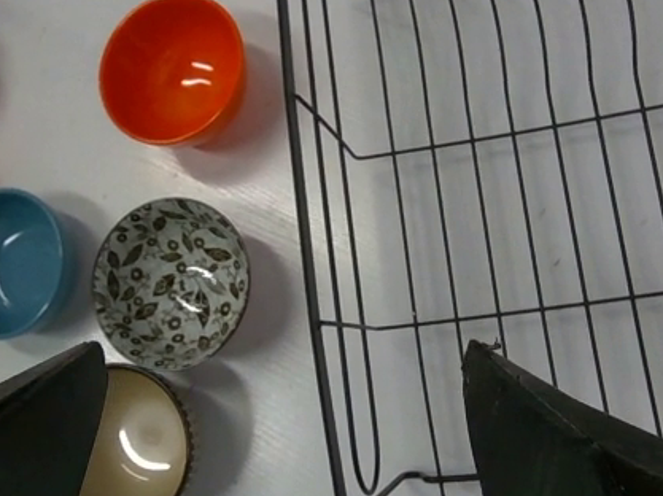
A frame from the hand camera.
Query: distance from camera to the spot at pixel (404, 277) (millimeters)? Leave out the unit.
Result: 434
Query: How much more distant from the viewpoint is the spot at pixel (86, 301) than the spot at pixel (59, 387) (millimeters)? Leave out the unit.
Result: 368
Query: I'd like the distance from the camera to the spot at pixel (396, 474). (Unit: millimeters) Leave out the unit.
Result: 414
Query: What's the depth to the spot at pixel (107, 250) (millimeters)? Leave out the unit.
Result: 430
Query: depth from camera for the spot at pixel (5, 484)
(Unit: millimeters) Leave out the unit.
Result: 98
